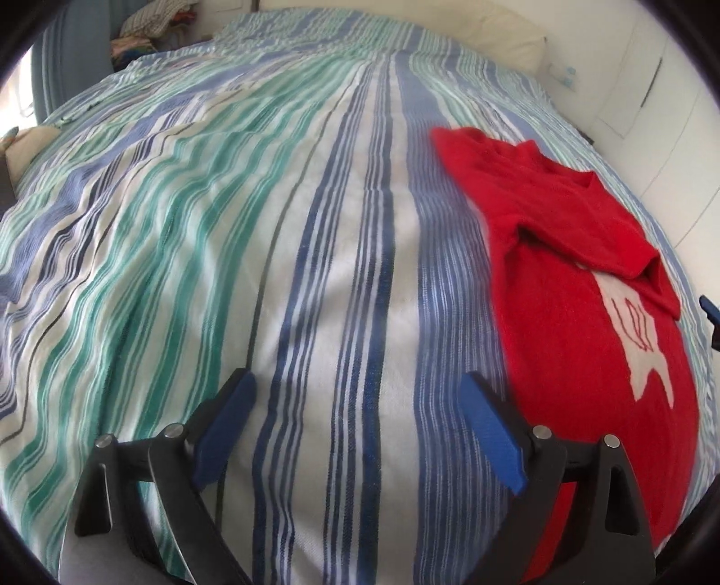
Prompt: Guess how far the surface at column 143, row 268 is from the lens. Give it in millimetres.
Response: about 101 mm

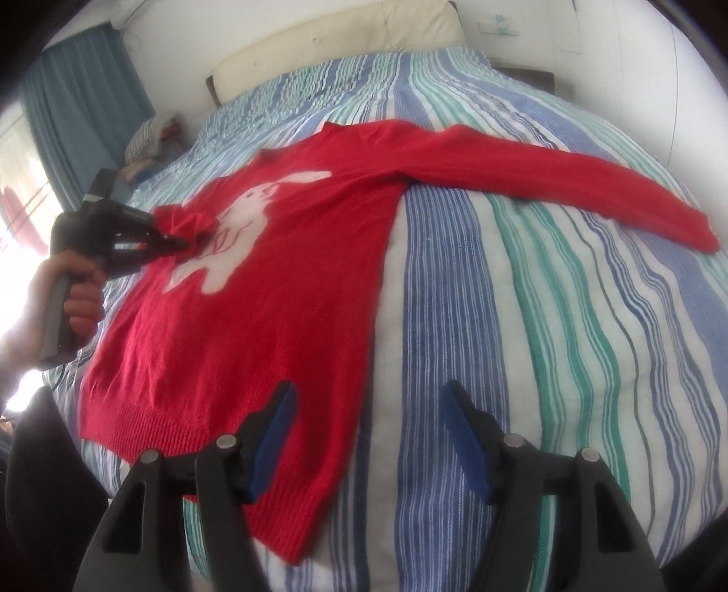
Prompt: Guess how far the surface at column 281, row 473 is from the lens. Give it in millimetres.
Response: about 117 mm

